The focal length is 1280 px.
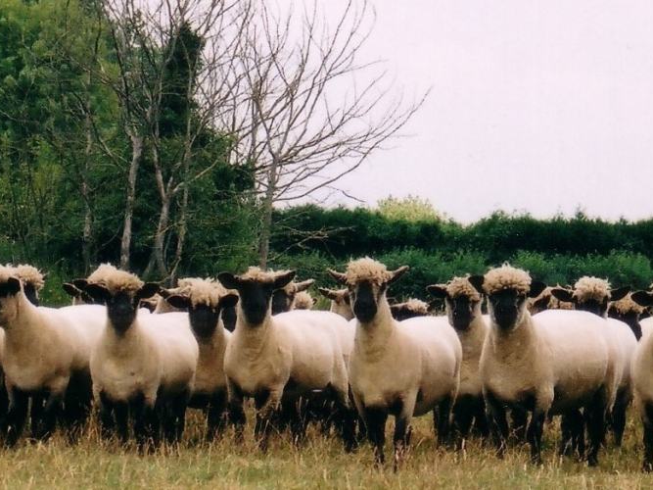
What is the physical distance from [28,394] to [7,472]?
6.98 ft

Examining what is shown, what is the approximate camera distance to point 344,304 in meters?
18.5

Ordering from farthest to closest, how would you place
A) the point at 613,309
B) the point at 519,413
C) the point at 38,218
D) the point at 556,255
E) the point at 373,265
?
the point at 556,255
the point at 38,218
the point at 613,309
the point at 519,413
the point at 373,265

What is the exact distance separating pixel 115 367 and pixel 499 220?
2784cm

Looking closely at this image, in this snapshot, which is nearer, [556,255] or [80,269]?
[80,269]

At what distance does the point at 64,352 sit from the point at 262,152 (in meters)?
19.1

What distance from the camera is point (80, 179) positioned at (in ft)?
93.1

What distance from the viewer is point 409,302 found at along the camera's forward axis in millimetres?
18905

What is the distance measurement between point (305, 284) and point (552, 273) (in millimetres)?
22168

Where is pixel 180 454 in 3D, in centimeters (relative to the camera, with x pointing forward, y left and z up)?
(1211, 139, -199)

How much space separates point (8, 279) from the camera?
41.4ft

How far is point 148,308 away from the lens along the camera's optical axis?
1880 centimetres

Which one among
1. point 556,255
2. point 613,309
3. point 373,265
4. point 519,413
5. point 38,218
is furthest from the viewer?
point 556,255

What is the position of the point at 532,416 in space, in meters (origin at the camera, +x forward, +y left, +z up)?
(12.38, -1.95, -1.63)

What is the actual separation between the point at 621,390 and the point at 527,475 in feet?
11.3

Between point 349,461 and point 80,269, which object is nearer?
point 349,461

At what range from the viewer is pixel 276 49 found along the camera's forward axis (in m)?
30.3

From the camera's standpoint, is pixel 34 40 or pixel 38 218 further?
pixel 34 40

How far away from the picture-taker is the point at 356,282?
1176cm

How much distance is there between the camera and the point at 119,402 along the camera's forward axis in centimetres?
1263

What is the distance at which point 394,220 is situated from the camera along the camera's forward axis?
39505 mm

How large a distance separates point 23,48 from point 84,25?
8.19 meters

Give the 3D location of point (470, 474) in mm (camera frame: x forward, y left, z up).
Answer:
(11274, -1245, -1997)
